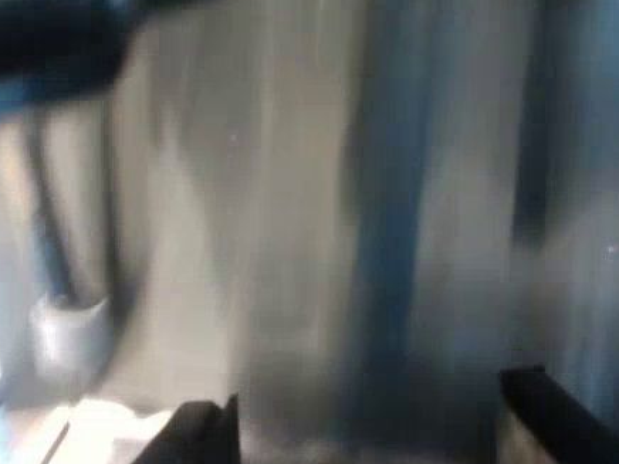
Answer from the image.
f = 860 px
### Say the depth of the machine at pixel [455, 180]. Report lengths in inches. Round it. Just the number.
6

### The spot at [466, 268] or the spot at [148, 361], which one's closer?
spot at [466, 268]

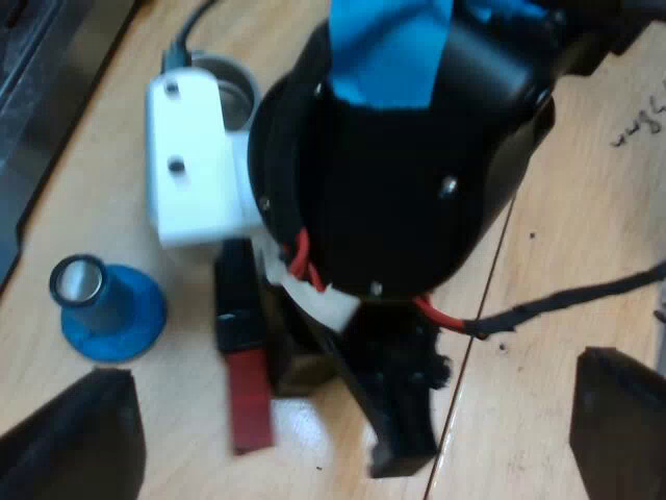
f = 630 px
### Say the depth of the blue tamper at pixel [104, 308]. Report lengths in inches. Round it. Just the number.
11

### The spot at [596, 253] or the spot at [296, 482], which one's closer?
spot at [296, 482]

